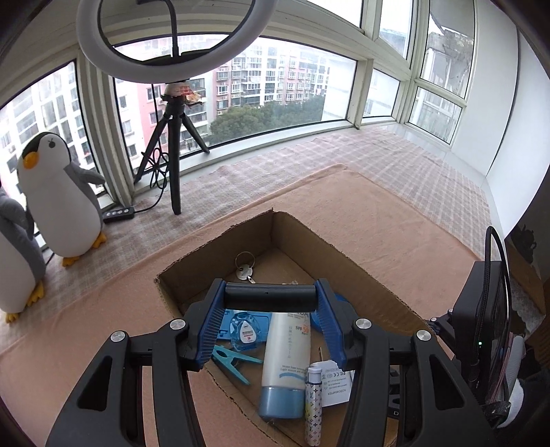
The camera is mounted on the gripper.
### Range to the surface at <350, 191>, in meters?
0.414 m

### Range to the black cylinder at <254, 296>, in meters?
0.107 m

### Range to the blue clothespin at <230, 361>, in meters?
0.168 m

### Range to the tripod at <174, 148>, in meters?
0.294 m

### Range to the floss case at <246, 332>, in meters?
0.181 m

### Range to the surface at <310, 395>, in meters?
0.132 m

